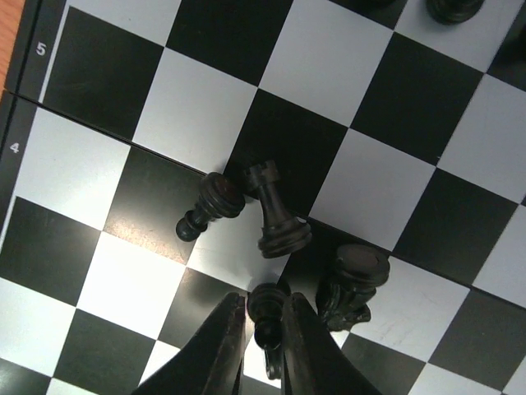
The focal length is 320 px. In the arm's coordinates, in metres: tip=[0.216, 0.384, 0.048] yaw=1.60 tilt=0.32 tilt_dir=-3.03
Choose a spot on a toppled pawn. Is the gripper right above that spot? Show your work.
Toppled pawn: at (209, 205)
Going straight down, the gripper lands at: (268, 297)
Offset right in the image ≈ -0.016 m
Offset up in the image ≈ 0.030 m
Image right, in the arm's axes = (cos(yaw), sin(yaw)) = (cos(1.60), sin(1.60)) = (-0.029, 1.000)
Image up, in the arm's axes = (-sin(yaw), cos(yaw)) = (-1.000, -0.029)
Move = offset right × image right + offset up × image up = -0.016 × (-0.029, 1.000) + 0.030 × (-1.000, -0.029) = (-0.030, -0.017) m
Target = tip + move = (0.216, 0.384) + (-0.030, -0.017) = (0.186, 0.367) m
Length of the move = √((-0.030)² + (-0.017)²) = 0.034 m
Lined up (within 0.02 m)? 0.034 ≥ 0.02, so no
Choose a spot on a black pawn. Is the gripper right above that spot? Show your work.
Black pawn: at (267, 313)
Going straight down, the gripper lands at: (268, 297)
Offset right in the image ≈ 0.000 m
Offset up in the image ≈ -0.003 m
Image right, in the arm's axes = (cos(yaw), sin(yaw)) = (cos(1.60), sin(1.60)) = (-0.029, 1.000)
Image up, in the arm's axes = (-sin(yaw), cos(yaw)) = (-1.000, -0.029)
Move = offset right × image right + offset up × image up = 0.000 × (-0.029, 1.000) + (-0.003) × (-1.000, -0.029) = (0.003, 0.000) m
Target = tip + move = (0.216, 0.384) + (0.003, 0.000) = (0.219, 0.384) m
Length of the move = √(0.003² + 0.000²) = 0.003 m
Lined up (within 0.02 m)? 0.003 < 0.02, so yes
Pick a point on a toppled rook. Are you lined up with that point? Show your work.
Toppled rook: at (275, 216)
Going straight down, the gripper lands at: (268, 297)
Offset right in the image ≈ 0.003 m
Offset up in the image ≈ 0.026 m
Image right, in the arm's axes = (cos(yaw), sin(yaw)) = (cos(1.60), sin(1.60)) = (-0.029, 1.000)
Image up, in the arm's axes = (-sin(yaw), cos(yaw)) = (-1.000, -0.029)
Move = offset right × image right + offset up × image up = 0.003 × (-0.029, 1.000) + 0.026 × (-1.000, -0.029) = (-0.026, 0.002) m
Target = tip + move = (0.216, 0.384) + (-0.026, 0.002) = (0.190, 0.386) m
Length of the move = √((-0.026)² + 0.002²) = 0.026 m
Lined up (within 0.02 m)? 0.026 ≥ 0.02, so no
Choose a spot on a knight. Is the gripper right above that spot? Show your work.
Knight: at (352, 284)
Going straight down, the gripper lands at: (268, 297)
Offset right in the image ≈ 0.026 m
Offset up in the image ≈ 0.005 m
Image right, in the arm's axes = (cos(yaw), sin(yaw)) = (cos(1.60), sin(1.60)) = (-0.029, 1.000)
Image up, in the arm's axes = (-sin(yaw), cos(yaw)) = (-1.000, -0.029)
Move = offset right × image right + offset up × image up = 0.026 × (-0.029, 1.000) + 0.005 × (-1.000, -0.029) = (-0.006, 0.026) m
Target = tip + move = (0.216, 0.384) + (-0.006, 0.026) = (0.210, 0.410) m
Length of the move = √((-0.006)² + 0.026²) = 0.027 m
Lined up (within 0.02 m)? 0.027 ≥ 0.02, so no
